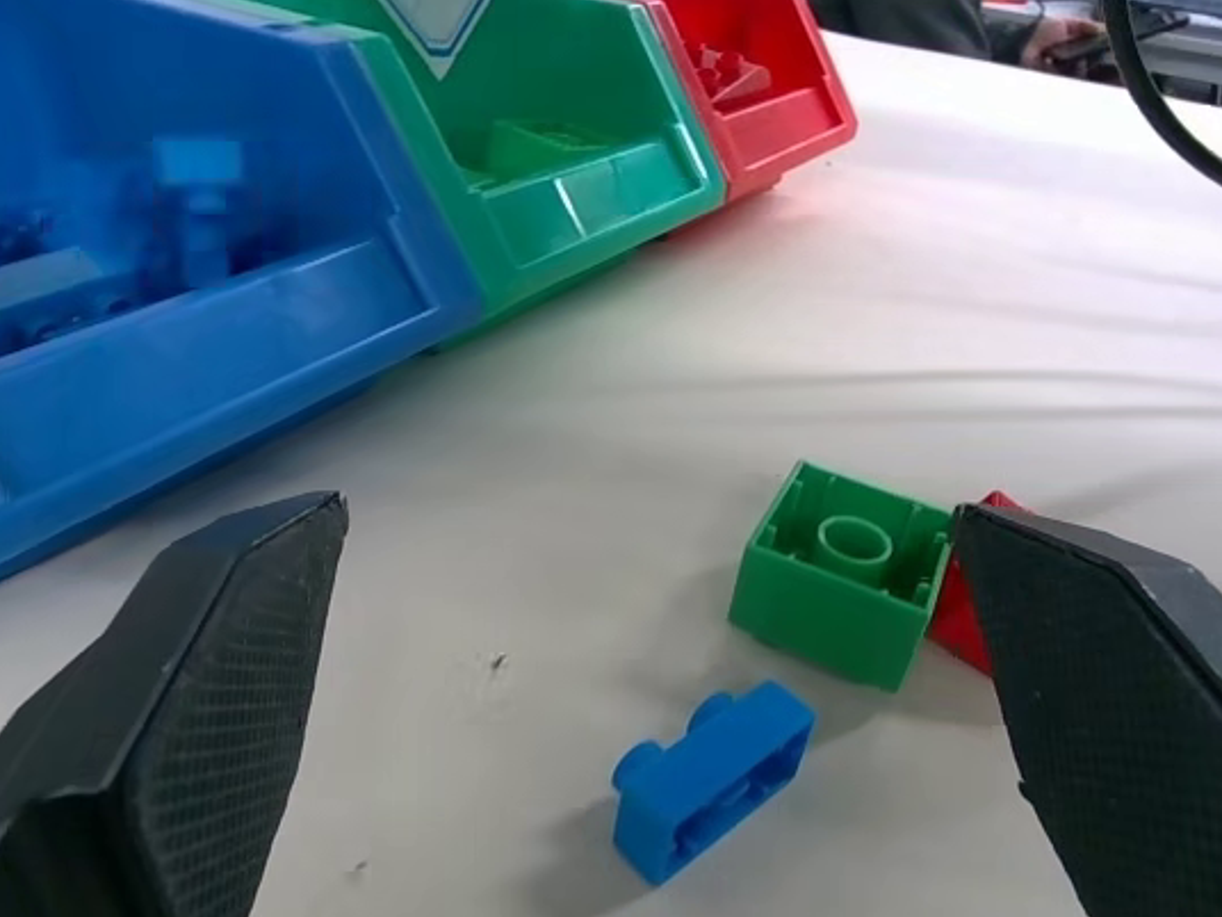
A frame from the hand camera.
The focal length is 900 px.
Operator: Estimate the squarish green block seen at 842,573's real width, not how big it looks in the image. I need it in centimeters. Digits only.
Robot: 3.4
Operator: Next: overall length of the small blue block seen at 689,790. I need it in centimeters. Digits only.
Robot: 3.6
